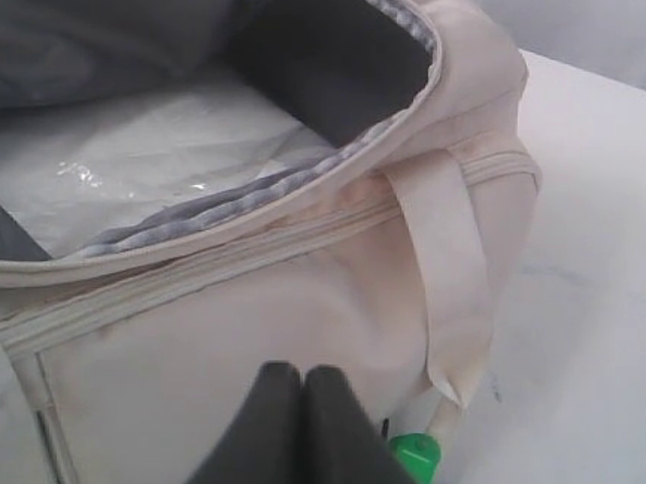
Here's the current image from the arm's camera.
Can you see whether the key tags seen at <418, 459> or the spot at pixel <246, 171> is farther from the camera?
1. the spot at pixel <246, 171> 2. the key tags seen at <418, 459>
1.
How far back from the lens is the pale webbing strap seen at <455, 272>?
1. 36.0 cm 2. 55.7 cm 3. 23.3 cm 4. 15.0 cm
1.
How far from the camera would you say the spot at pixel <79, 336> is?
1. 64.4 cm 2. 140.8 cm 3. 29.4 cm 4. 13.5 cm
3.
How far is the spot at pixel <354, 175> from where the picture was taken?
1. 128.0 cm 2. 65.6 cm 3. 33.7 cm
3.
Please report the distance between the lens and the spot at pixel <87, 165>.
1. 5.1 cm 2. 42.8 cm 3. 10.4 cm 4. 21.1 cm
2.
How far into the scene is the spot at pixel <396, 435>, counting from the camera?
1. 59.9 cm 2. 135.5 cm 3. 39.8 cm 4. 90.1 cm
3.
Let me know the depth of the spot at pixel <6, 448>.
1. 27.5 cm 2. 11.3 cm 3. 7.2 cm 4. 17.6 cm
1.
